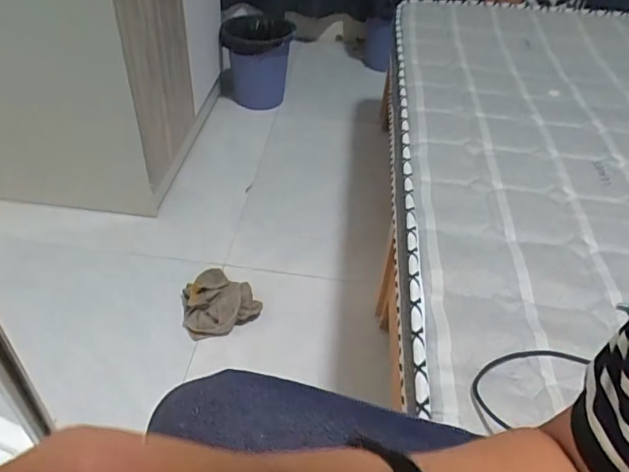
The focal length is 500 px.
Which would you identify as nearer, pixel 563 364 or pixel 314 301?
pixel 563 364

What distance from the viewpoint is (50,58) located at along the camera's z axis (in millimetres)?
1085

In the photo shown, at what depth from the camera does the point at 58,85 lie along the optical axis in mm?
1148

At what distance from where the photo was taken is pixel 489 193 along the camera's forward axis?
81.8 cm

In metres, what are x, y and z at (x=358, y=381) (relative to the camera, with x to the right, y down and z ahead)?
(0.091, 0.305, 1.055)

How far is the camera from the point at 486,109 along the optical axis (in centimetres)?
104.0

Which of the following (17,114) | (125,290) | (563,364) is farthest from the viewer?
(17,114)

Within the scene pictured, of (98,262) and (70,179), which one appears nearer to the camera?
(98,262)

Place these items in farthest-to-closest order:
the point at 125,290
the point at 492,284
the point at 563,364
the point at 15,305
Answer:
the point at 125,290 > the point at 15,305 > the point at 492,284 > the point at 563,364

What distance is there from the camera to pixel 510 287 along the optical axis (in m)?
0.670

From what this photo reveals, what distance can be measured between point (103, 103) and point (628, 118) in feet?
3.814

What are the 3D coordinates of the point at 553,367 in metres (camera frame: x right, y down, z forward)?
(0.270, 0.150, 0.582)

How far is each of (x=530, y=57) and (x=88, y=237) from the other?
1.170 metres

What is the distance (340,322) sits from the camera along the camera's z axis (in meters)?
1.067

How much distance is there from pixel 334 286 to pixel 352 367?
18.4 centimetres

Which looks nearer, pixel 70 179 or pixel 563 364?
pixel 563 364

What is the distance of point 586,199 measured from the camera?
32.59 inches

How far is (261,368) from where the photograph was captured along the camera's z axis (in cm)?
101.6

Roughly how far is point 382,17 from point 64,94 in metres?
1.557

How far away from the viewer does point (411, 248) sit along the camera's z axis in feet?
2.257

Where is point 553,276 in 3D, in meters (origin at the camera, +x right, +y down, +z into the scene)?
(0.322, 0.055, 0.693)

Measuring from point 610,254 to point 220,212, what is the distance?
38.90 inches

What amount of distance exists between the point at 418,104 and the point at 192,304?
0.624 meters
